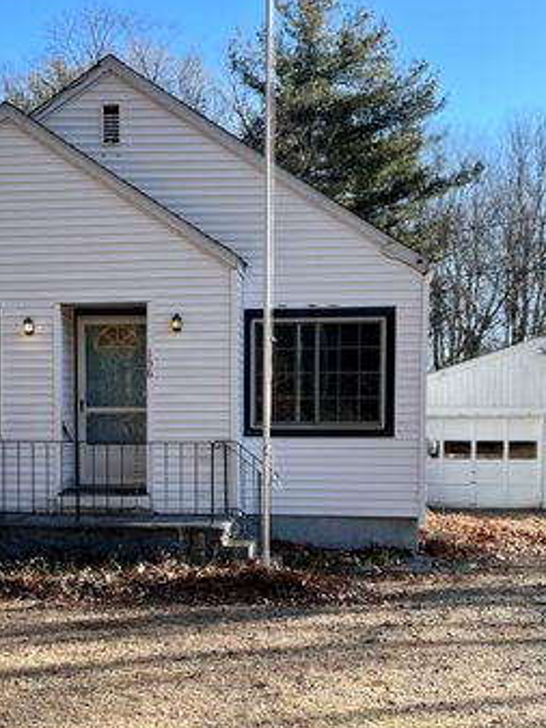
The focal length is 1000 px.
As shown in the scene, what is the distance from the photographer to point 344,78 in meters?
26.8

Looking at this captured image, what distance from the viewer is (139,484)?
1132 cm

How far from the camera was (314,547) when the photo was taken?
37.7ft

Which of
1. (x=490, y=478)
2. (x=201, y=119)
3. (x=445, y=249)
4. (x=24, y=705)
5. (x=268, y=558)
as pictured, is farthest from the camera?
(x=445, y=249)

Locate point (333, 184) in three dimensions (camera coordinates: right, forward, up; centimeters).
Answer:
(155, 2649, 467)

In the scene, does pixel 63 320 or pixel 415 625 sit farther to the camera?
pixel 63 320

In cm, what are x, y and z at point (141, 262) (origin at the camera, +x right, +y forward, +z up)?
(-145, 1096, 111)

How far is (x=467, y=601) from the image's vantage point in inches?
354

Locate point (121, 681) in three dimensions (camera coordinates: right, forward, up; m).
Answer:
(-0.94, 6.07, -1.97)

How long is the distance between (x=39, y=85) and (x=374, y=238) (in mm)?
19518

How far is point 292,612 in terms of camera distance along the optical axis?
8334mm

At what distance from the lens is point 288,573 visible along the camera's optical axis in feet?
30.8

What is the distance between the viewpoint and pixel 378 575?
403 inches

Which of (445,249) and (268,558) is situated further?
(445,249)

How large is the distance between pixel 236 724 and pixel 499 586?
5.18 metres

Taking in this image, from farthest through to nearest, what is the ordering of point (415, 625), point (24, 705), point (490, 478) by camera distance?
point (490, 478) → point (415, 625) → point (24, 705)

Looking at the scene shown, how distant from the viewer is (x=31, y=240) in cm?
1101

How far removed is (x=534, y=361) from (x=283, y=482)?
10330 millimetres

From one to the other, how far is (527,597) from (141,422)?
182 inches

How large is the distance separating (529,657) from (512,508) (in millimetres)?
13719

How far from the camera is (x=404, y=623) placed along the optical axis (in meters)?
8.00

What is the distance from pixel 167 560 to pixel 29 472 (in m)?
2.07

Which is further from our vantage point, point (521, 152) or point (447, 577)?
point (521, 152)
